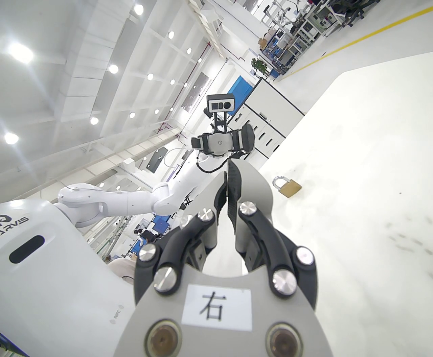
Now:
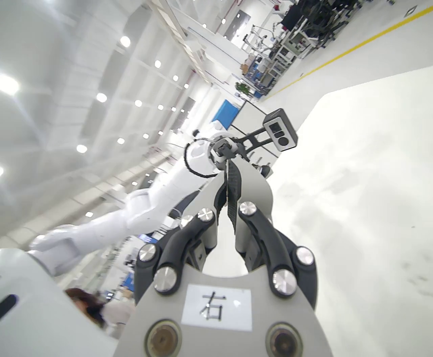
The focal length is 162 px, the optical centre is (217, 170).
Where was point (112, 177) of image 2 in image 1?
[123, 151]
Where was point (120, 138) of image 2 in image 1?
[132, 112]
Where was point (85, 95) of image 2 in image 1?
[97, 66]
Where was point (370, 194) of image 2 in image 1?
[368, 166]
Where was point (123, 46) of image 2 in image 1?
[137, 15]
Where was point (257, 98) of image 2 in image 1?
[273, 77]
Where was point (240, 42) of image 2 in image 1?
[260, 14]
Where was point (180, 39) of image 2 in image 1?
[196, 8]
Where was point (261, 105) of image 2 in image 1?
[278, 85]
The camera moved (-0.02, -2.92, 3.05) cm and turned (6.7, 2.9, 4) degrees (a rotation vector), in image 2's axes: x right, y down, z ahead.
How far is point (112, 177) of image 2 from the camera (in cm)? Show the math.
Match in image 1: (123, 151)
Lens distortion: too large to triangulate
Depth: about 541.2 cm
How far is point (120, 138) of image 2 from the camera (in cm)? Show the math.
Match in image 1: (132, 112)
Lens distortion: small
Corrected for the turn = (132, 112) rotated by (-6.7, -2.9, -4) degrees = (121, 138)
Parallax in x = 121 - 120 = 1 px, too small to triangulate
Depth: about 490.4 cm
